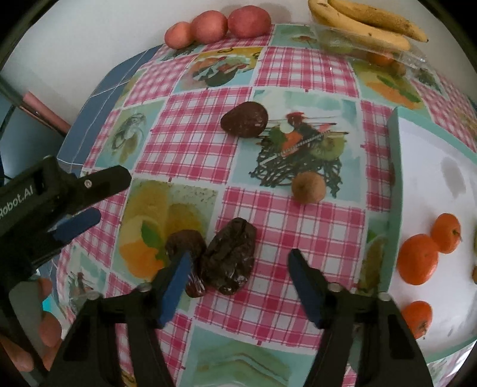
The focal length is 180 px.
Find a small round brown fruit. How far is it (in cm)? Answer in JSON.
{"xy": [309, 186], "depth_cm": 12.3}
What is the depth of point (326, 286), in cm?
7.5
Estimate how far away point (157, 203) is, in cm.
17.7
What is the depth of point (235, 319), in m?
0.130
